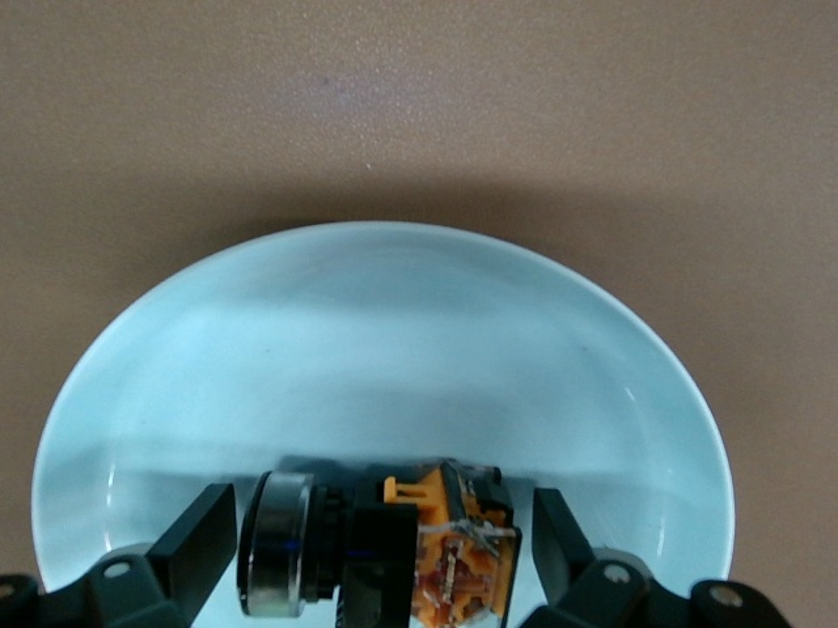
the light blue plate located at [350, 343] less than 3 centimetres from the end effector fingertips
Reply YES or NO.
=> NO.
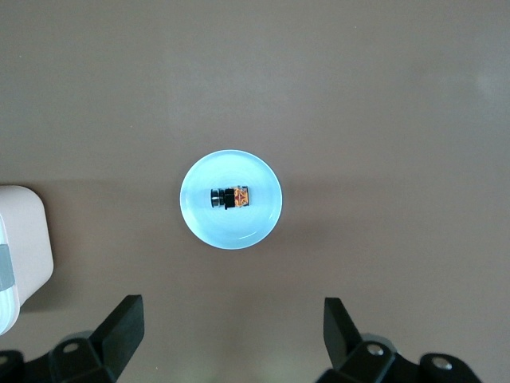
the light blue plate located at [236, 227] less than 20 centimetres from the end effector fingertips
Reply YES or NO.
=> NO.
